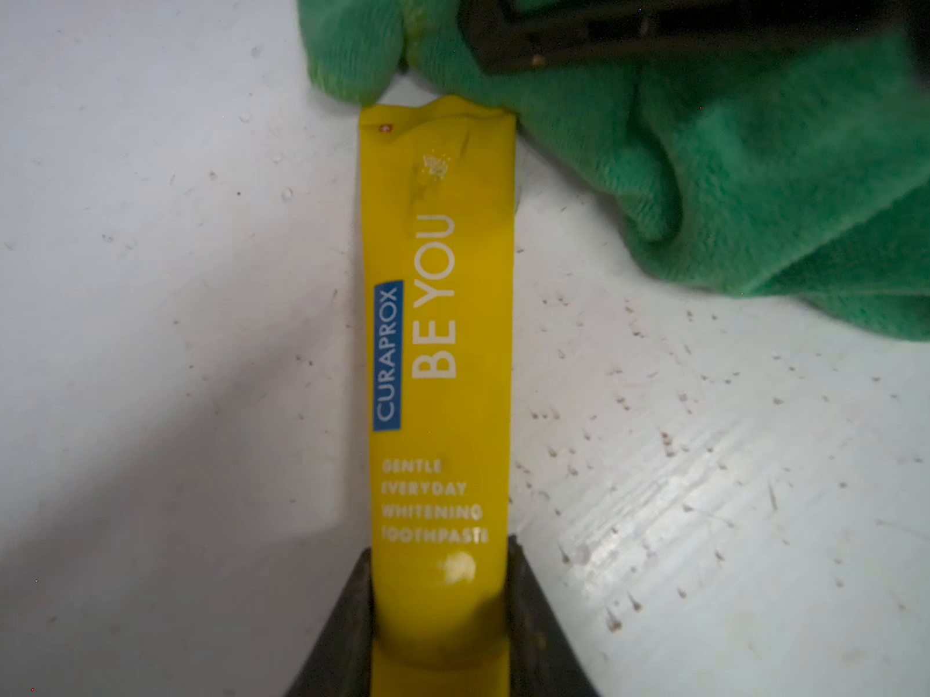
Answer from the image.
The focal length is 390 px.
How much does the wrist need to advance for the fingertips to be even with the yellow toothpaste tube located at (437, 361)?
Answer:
1.5 cm
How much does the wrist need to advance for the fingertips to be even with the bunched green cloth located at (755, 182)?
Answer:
1.7 cm
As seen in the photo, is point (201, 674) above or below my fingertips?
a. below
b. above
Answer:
a
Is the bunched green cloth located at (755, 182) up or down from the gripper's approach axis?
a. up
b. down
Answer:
a
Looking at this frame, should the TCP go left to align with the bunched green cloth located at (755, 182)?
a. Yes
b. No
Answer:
b
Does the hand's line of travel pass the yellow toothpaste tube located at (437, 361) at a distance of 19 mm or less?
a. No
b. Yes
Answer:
a
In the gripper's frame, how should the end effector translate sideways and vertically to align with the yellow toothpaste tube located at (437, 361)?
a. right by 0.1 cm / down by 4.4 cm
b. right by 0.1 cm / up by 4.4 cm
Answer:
b
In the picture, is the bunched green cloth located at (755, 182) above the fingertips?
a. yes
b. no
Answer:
a
